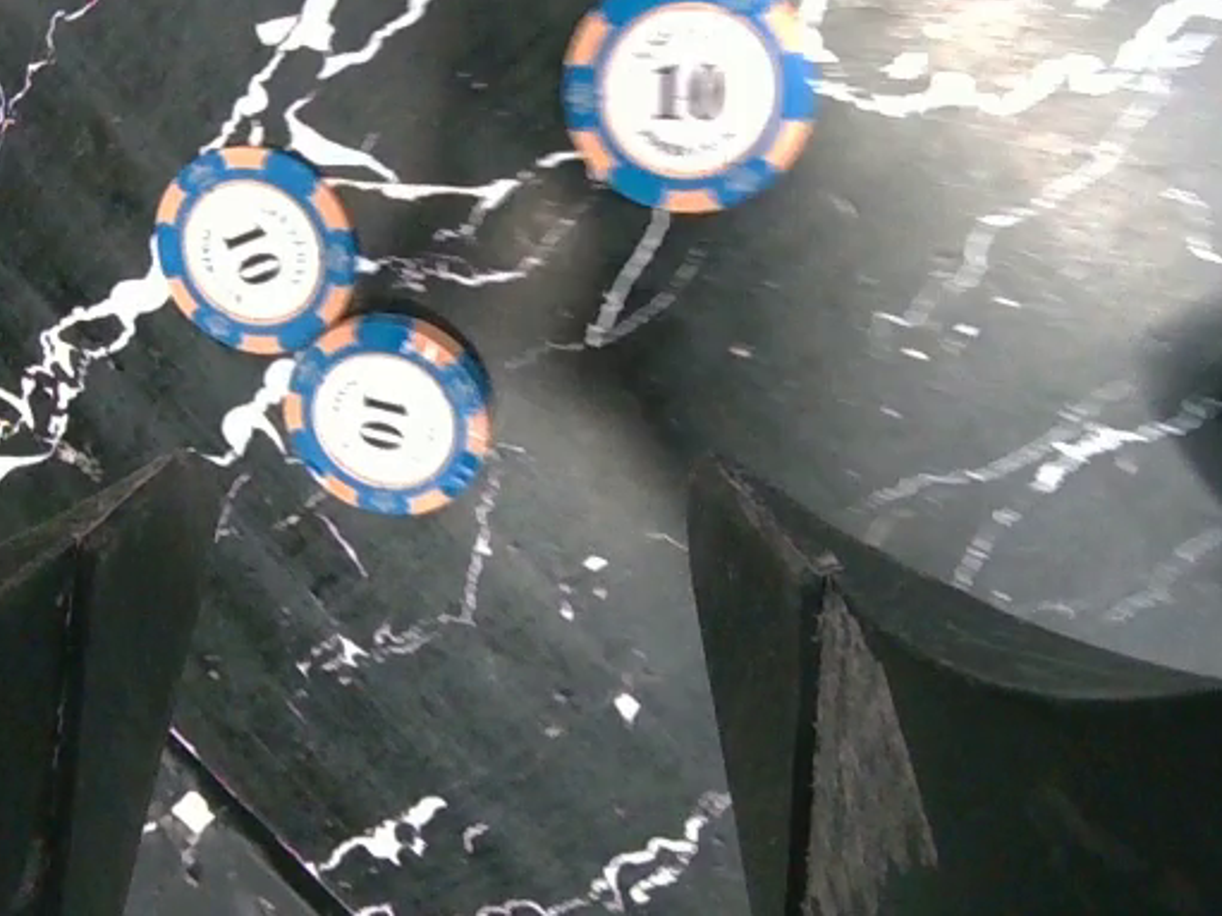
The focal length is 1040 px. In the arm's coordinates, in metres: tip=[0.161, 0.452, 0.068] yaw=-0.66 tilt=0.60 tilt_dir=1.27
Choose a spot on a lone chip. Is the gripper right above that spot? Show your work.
Lone chip: pixel (687, 87)
Going straight down, the gripper lands at: (515, 366)
Error right in the image ≈ 0.029 m
Error up in the image ≈ 0.052 m
Image right, in the arm's axes = (cos(yaw), sin(yaw)) = (cos(-0.66), sin(-0.66)) = (0.790, -0.613)
Image up, in the arm's axes = (-sin(yaw), cos(yaw)) = (0.613, 0.790)
Move = error right * image right + error up * image up = 0.029 * (0.790, -0.613) + 0.052 * (0.613, 0.790) = (0.055, 0.023) m
Goal = tip + move = (0.161, 0.452) + (0.055, 0.023) = (0.216, 0.475) m
Length of the move = sqrt(0.055^2 + 0.023^2) = 0.060 m
Lined up (within 0.02 m)? 0.060 >= 0.02, so no
